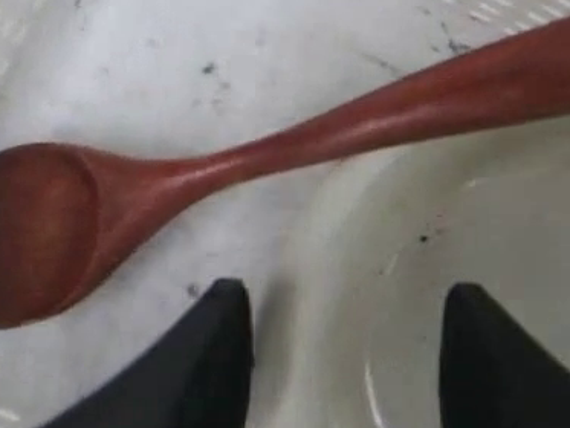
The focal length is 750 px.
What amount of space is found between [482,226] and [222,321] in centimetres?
9.3

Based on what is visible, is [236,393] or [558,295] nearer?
[236,393]

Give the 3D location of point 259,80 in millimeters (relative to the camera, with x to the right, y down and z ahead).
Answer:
(-6, -32, 181)

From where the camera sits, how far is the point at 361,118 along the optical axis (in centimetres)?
12.1

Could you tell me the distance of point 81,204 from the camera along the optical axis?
0.16 metres

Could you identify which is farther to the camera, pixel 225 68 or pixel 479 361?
pixel 225 68

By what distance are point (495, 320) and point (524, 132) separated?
7.0 cm

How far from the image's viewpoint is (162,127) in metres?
0.18

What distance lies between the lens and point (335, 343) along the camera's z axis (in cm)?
16.4

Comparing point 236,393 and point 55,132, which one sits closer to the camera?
point 236,393

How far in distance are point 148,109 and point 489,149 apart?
0.265ft

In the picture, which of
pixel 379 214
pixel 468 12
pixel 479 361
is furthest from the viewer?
pixel 468 12

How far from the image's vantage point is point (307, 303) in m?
0.14

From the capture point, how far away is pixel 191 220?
0.18 meters

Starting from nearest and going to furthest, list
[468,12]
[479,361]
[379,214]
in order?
1. [479,361]
2. [379,214]
3. [468,12]

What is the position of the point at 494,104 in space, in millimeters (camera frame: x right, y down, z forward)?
(31, -16, 109)

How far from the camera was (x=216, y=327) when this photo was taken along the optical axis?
100 millimetres

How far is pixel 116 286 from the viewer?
0.19 meters

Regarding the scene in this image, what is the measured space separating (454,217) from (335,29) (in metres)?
0.05

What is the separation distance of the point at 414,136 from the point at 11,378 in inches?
4.77

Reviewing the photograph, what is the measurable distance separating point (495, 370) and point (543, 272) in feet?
0.31

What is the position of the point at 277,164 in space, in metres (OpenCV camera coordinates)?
(-0.001, -0.009, 0.134)

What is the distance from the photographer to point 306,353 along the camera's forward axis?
0.14 m
